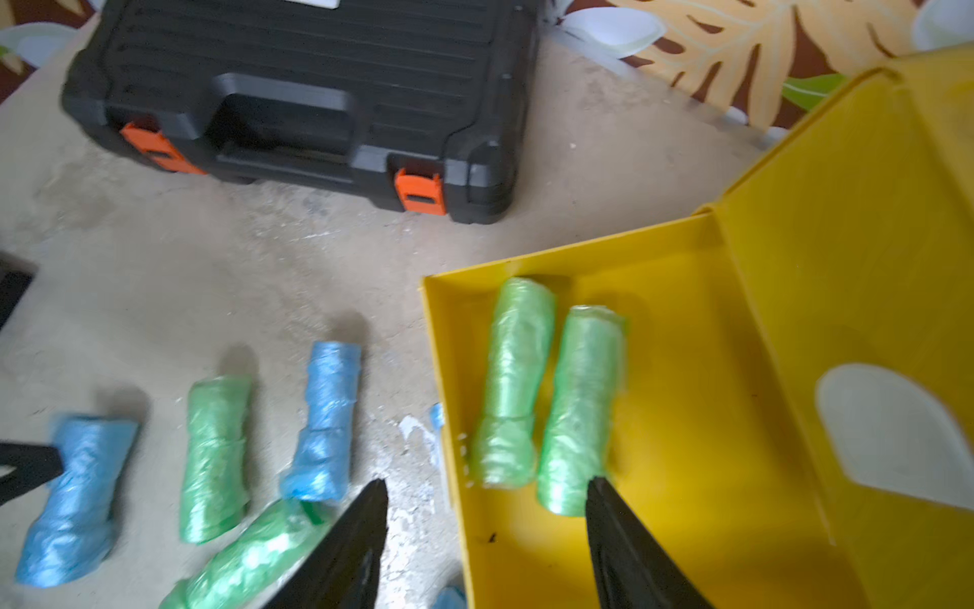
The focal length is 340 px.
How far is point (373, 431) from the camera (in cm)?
28.5
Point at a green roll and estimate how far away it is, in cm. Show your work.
Position in the image: (593, 337)
Endpoints: (552, 405), (611, 415)
Size in the image = √((611 - 552)² + (415 - 405)²) = 60 px
Real size ≈ 3.3 cm
Depth = focal length × real size / size in the image = 340 × 3.3 / 60 = 18.7 cm
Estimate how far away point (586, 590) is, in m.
0.199
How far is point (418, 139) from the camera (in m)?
0.255
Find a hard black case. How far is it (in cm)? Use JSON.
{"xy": [367, 94], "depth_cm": 26.4}
